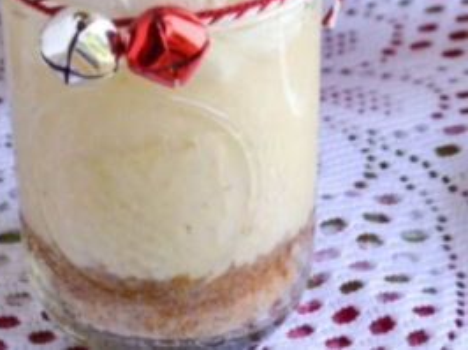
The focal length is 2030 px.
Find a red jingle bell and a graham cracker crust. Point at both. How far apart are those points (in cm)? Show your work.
Red jingle bell: at (166, 44), depth ≈ 41.2 cm
Graham cracker crust: at (175, 298), depth ≈ 45.2 cm
Gap in the image plane ≈ 5.8 cm
Depth gap = 45.2 − 41.2 = 4.0 cm
Distance = √(gap in the image plane² + depth gap²) = √(5.8² + 4.0²) = 7.0 cm
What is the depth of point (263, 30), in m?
0.433
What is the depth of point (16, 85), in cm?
45.9
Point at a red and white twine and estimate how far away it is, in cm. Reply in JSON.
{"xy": [203, 14], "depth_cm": 42.1}
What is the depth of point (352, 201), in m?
0.520
